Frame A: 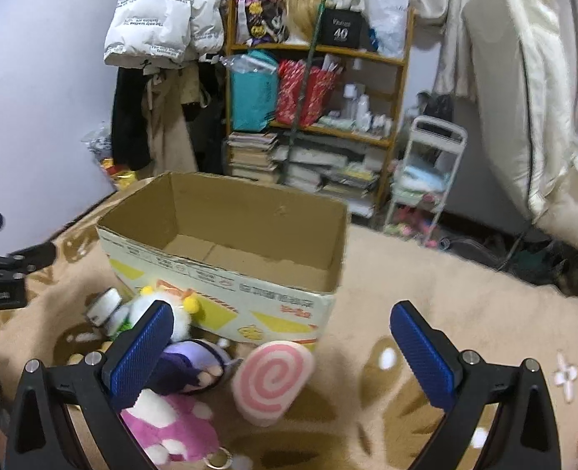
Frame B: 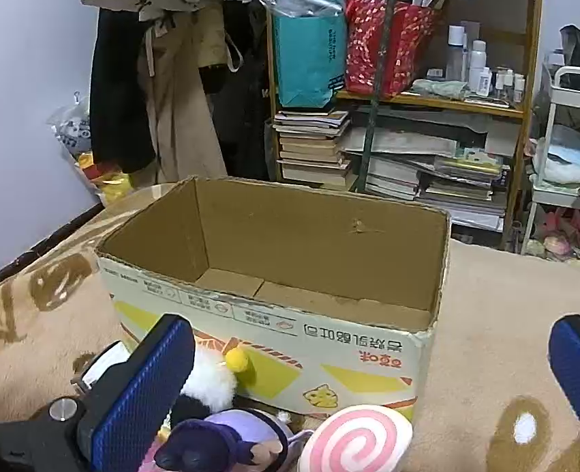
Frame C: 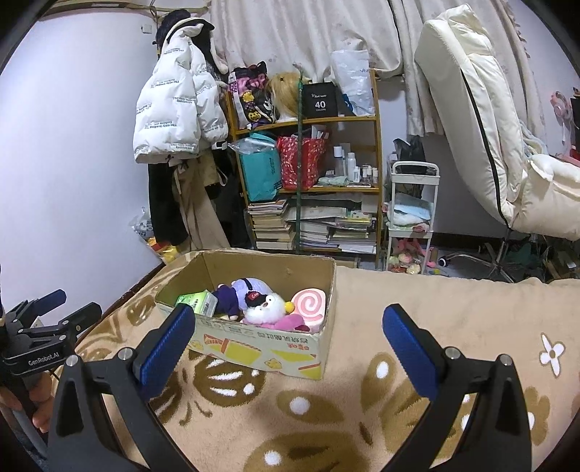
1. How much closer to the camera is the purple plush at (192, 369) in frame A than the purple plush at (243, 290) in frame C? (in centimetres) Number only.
17.7
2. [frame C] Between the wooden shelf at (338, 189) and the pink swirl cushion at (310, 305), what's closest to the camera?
pink swirl cushion
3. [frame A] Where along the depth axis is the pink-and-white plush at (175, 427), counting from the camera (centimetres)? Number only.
14.7
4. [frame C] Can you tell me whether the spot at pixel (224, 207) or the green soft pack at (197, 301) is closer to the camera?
green soft pack at (197, 301)
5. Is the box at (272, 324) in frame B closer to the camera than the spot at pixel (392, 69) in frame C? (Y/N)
Y.
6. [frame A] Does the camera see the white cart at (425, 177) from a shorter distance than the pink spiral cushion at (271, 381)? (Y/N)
N.
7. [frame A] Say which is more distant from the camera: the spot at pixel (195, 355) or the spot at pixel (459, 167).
spot at pixel (459, 167)
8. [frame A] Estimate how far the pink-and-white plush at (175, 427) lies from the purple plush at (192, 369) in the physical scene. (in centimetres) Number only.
6.0
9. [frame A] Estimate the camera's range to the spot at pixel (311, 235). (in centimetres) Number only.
32.4
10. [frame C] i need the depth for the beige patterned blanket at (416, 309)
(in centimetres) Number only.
35.0
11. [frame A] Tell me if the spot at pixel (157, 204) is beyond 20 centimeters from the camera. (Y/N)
Y.
